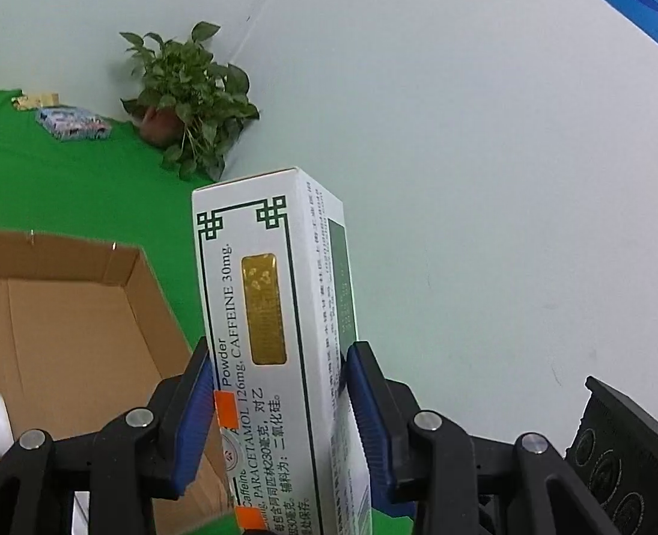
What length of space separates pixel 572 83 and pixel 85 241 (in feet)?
2.764

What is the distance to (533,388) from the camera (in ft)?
1.888

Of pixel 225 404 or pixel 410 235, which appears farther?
pixel 410 235

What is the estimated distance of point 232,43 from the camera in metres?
1.000

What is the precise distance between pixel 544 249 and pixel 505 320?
0.145 metres

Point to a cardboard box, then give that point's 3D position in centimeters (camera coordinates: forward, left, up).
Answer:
[41,316], at (32.4, 32.3, -6.1)

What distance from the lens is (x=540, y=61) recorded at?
55.7 centimetres

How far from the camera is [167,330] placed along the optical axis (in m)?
0.390

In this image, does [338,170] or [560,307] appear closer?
[560,307]

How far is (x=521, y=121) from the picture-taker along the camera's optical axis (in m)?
0.593

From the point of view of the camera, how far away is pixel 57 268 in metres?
0.364

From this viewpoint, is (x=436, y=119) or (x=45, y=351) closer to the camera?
(x=45, y=351)

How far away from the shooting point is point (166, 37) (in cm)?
85.4

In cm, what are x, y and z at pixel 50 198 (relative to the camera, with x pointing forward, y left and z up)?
(48.8, 46.9, 11.4)

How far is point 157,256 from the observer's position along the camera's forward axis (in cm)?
57.8

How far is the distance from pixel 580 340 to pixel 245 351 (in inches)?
25.50

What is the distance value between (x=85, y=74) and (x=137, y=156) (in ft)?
1.077

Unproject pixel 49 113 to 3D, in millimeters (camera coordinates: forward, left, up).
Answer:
(636, 656, 365)
